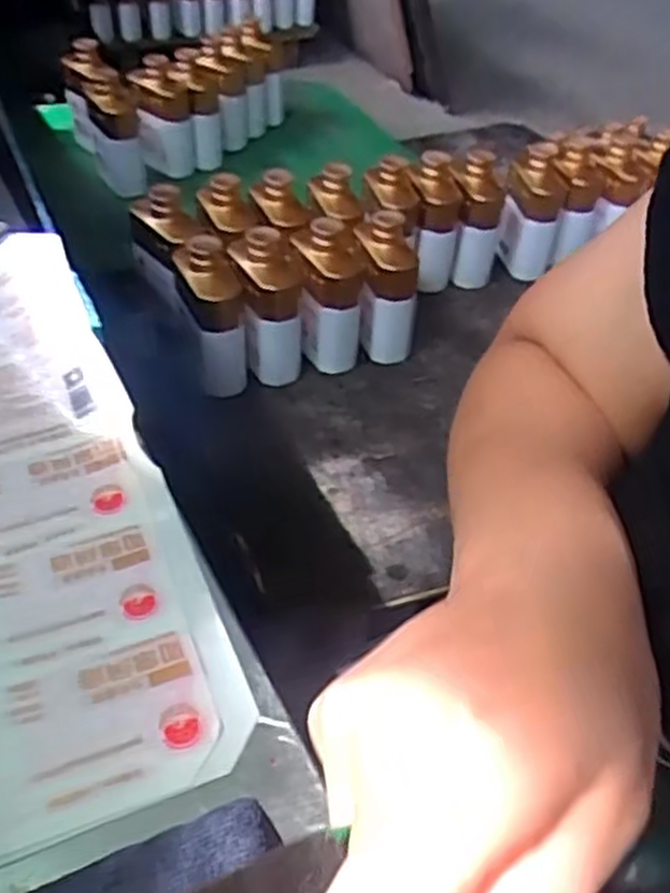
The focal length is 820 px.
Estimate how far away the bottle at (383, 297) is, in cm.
101.7
